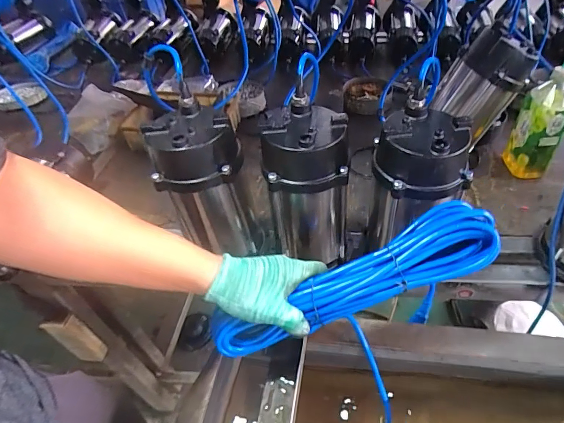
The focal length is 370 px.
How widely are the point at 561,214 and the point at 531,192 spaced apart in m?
0.159

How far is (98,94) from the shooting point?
0.902 metres

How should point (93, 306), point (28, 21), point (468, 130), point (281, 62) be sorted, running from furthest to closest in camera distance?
point (28, 21) → point (281, 62) → point (93, 306) → point (468, 130)

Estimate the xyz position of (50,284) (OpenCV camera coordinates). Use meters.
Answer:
(-0.430, 0.137, 0.761)

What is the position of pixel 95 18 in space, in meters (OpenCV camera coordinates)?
(-0.636, -0.672, 1.360)

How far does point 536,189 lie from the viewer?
678mm

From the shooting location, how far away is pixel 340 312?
0.446 metres

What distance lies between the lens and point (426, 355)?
20.24 inches

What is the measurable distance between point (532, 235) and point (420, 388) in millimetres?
328

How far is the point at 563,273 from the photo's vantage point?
0.533 m

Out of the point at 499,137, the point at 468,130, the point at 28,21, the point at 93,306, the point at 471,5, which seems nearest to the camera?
the point at 468,130

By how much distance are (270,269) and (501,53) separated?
511 mm

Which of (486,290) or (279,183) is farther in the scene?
(486,290)

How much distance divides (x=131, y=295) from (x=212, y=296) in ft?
4.046

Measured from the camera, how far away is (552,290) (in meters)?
0.549

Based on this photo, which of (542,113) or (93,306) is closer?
(542,113)

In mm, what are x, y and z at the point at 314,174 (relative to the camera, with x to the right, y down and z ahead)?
(44, -48, 478)

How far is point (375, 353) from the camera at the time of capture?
536 mm

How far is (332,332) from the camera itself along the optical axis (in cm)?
54.3

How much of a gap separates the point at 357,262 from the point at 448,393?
329 millimetres

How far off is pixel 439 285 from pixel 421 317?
0.076m

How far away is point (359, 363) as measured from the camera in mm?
564

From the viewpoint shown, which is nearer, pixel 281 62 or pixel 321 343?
pixel 321 343
